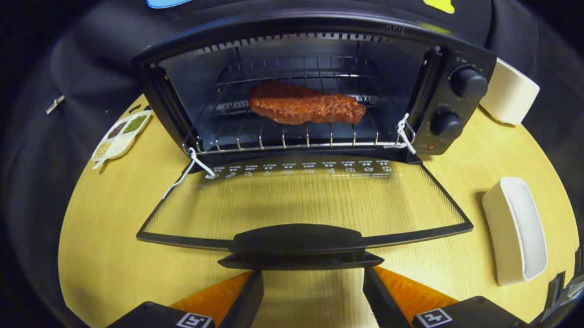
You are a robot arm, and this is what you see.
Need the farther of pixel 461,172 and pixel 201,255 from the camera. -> That would be pixel 461,172.
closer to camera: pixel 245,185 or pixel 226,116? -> That would be pixel 245,185.
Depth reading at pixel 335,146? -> The camera is 25.7 centimetres from pixel 335,146.
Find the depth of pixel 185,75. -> It's 20.3 centimetres away.
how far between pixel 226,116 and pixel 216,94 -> I'd say 4.5 centimetres.
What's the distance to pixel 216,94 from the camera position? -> It's roughly 29.9 centimetres from the lens.
